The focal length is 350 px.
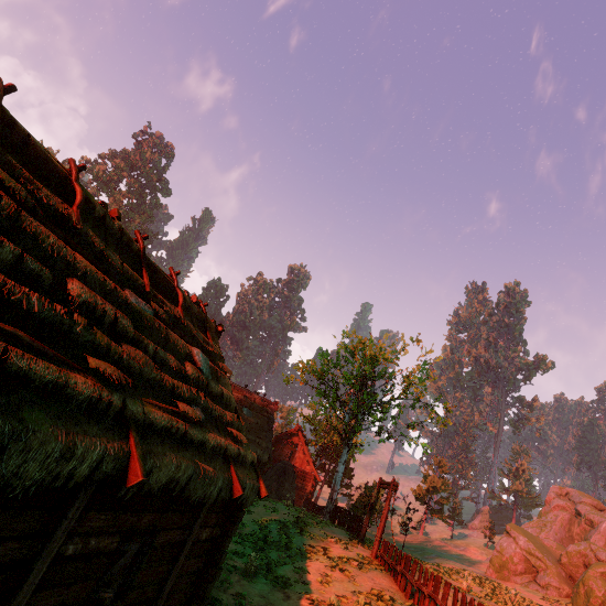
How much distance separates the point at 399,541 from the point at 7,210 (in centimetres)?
5482

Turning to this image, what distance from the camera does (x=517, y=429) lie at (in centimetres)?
7316

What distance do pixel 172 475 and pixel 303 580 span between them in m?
10.3

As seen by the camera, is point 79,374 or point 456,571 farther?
point 456,571

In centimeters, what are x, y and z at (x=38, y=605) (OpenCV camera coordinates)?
(-382, 440, 510)

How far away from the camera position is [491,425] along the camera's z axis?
251 feet

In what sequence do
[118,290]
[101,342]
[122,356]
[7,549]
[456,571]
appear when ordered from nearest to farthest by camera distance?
[7,549] → [101,342] → [122,356] → [118,290] → [456,571]

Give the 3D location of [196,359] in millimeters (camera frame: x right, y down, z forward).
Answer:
(-2918, 1616, 9866)

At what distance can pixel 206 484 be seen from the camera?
7725 mm

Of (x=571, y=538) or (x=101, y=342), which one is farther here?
(x=571, y=538)

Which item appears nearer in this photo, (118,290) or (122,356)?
(122,356)

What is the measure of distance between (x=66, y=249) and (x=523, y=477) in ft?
257

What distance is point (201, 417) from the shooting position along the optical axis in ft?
27.4

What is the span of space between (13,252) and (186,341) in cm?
548

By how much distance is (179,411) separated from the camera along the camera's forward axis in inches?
299

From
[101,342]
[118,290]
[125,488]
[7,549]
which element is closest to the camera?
[7,549]

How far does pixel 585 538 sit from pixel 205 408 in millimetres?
49670

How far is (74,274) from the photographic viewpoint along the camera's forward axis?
644cm

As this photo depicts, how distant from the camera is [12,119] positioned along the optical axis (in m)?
6.70

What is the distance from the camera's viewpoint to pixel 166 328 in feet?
30.6

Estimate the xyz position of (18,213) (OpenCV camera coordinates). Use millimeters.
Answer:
(-4318, -1337, 5676)

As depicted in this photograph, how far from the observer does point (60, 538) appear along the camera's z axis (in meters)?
5.09

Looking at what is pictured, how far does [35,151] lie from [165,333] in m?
4.37
